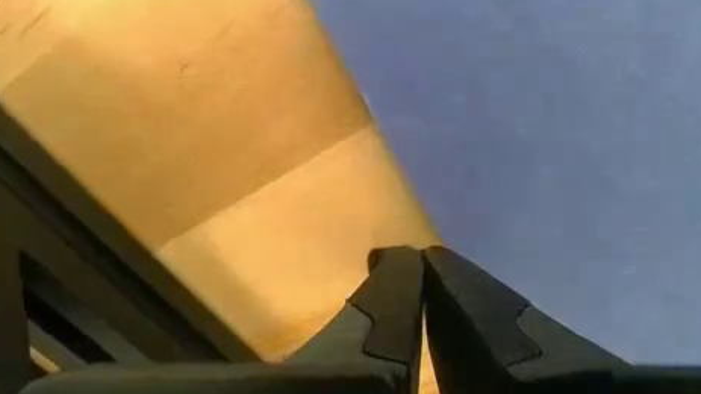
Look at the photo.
the camera and point (441, 352) more than 4 centimeters apart?
A) Yes
B) No
A
does point (479, 96) sit further than 14 centimeters away from the lens
A) Yes
B) No
B
Estimate depth: point (226, 356).
A) 1.2 centimeters
B) 12.9 centimeters
C) 2.7 centimeters
D) 5.9 centimeters
B
What is the depth value of point (462, 115)?
A) 20.2 centimeters
B) 9.6 centimeters
C) 42.5 centimeters
B
In the actual world, point (479, 96) is how far from point (462, 115) (centimeters)?
0.5 centimeters.
In this picture, how far from the camera is point (18, 90)?
A) 10.0 centimeters
B) 6.3 centimeters
C) 3.9 centimeters
A
